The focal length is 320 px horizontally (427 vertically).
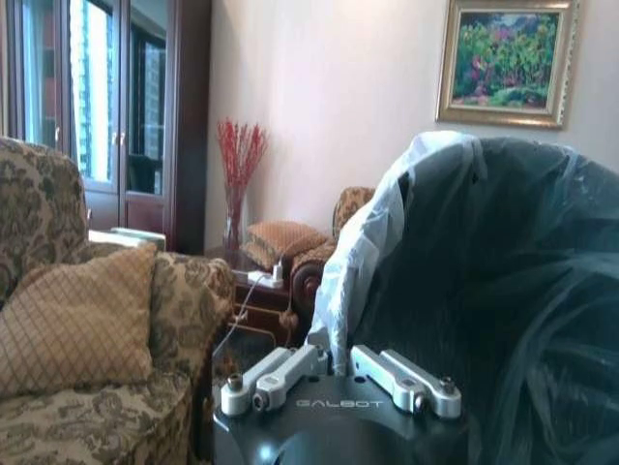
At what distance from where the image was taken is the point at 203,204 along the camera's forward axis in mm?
2632

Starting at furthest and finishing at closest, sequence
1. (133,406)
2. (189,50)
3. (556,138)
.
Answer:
(189,50) → (556,138) → (133,406)

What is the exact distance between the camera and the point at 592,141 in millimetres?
2021

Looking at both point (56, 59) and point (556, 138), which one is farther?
point (56, 59)

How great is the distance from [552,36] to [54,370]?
2820mm

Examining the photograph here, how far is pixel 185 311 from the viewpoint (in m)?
1.084

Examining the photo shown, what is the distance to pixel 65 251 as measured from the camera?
1186mm

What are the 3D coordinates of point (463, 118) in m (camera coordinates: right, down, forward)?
(1.048, -0.603, 2.184)

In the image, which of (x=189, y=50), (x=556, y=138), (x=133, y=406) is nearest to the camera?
(x=133, y=406)

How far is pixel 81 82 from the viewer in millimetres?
2433

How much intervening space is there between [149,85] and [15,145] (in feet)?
4.425

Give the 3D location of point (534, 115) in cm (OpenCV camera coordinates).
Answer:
(147.7, -59.2, 208.7)

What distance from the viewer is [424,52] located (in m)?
2.215

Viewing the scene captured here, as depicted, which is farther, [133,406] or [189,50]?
[189,50]

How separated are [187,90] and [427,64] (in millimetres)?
1735

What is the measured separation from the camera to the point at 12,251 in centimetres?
102.8

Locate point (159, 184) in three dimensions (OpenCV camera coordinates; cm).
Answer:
(-114.6, -27.6, 232.5)

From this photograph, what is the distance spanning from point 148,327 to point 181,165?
1509 millimetres

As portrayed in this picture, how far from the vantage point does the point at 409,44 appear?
87.92 inches

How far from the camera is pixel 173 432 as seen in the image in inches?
34.73

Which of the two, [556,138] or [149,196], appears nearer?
[556,138]

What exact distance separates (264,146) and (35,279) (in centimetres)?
171.4

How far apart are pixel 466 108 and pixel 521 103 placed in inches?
13.58
